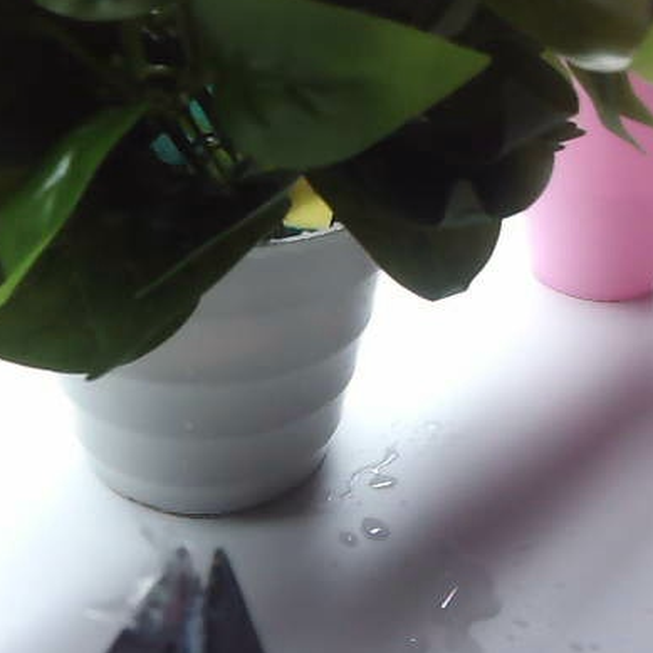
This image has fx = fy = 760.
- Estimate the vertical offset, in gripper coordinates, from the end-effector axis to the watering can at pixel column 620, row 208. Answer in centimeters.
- Down 10.1 centimeters
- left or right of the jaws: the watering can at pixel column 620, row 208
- Right
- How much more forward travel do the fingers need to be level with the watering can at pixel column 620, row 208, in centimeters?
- 34.1 centimeters
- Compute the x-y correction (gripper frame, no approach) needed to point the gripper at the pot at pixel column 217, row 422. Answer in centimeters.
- Left 1.2 centimeters / down 10.1 centimeters
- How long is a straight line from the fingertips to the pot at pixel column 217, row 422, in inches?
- 7.1 inches
